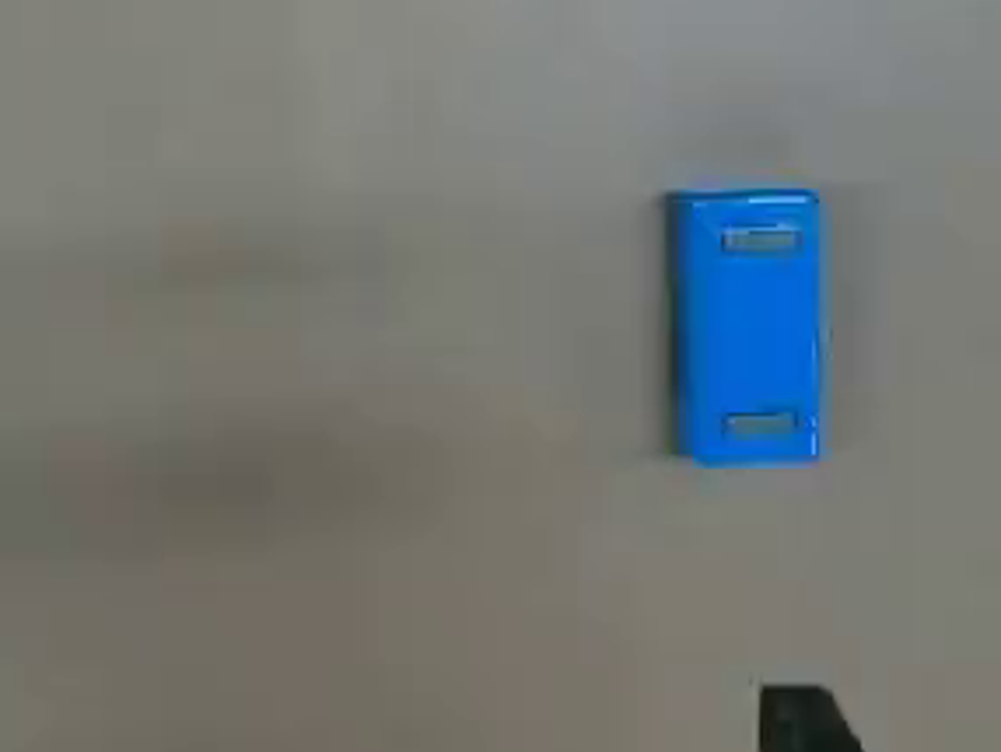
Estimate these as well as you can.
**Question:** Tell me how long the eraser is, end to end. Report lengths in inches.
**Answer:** 4.3

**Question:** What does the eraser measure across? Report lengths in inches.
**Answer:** 2.4

